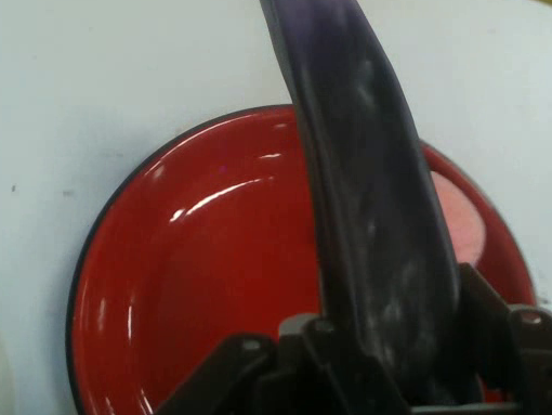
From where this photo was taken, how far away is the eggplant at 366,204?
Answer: Roughly 16.9 cm.
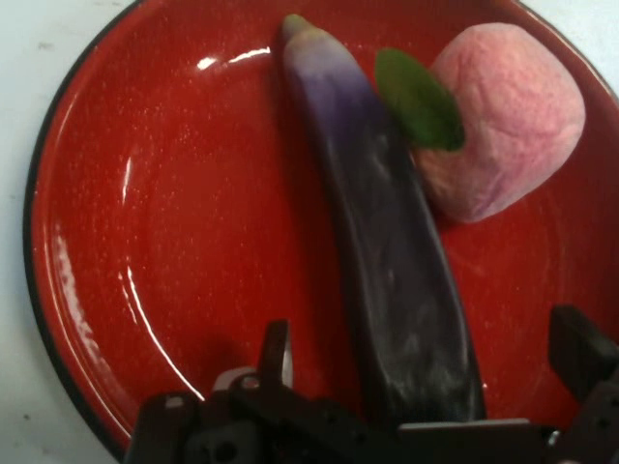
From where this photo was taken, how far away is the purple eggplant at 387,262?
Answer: Roughly 21.1 cm.
